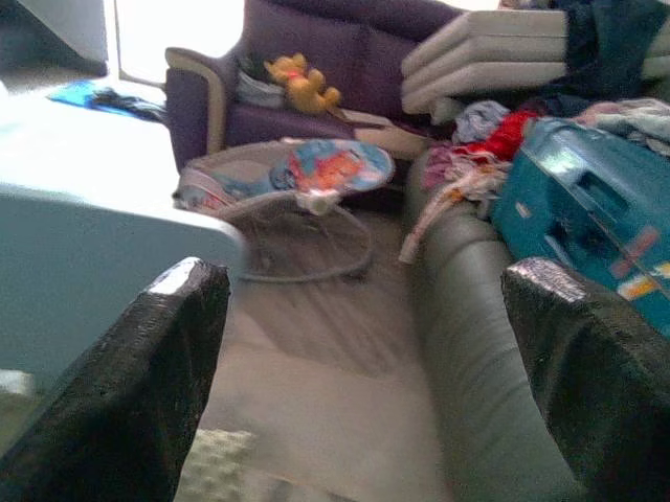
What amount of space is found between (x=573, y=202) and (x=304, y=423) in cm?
72.6

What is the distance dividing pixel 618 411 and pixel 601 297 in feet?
0.064

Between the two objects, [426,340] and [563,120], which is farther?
[426,340]

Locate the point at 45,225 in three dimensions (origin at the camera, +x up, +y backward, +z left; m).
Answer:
(0.021, -0.392, 0.267)

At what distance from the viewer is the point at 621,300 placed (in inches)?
2.88

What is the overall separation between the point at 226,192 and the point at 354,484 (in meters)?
0.939

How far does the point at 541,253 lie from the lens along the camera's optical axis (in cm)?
79.2

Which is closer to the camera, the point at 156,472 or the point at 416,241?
the point at 156,472

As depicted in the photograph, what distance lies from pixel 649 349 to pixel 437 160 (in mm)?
1294

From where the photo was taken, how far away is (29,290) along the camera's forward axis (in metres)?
0.416

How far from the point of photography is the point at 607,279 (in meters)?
0.615

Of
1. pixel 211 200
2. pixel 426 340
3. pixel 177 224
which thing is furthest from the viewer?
pixel 211 200

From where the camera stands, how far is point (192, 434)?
0.081m

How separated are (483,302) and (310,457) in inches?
19.52

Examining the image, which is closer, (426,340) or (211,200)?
(426,340)

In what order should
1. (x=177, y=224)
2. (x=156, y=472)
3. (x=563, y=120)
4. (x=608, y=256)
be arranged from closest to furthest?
(x=156, y=472)
(x=177, y=224)
(x=608, y=256)
(x=563, y=120)

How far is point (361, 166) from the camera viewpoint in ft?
4.690

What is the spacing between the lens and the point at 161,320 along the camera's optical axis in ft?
0.219

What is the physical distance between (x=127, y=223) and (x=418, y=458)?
0.845 metres

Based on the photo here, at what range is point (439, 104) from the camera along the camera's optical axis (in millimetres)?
1452

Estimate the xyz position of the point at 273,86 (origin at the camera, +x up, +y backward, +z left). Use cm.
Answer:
(62.7, -165.1, 23.7)

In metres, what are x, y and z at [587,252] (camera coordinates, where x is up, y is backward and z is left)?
(-0.008, -0.667, -0.398)

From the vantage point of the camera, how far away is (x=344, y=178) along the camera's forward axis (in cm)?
140.6
